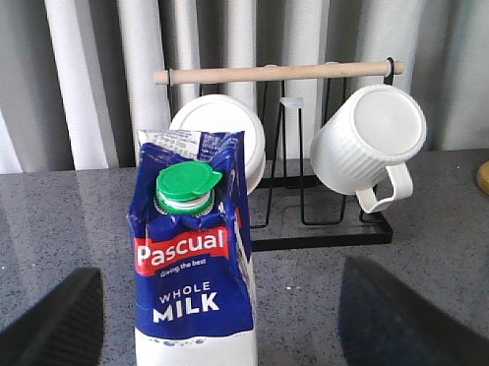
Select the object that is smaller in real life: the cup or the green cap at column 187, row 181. the green cap
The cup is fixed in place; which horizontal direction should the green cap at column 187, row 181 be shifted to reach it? right
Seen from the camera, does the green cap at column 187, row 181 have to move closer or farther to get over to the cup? farther
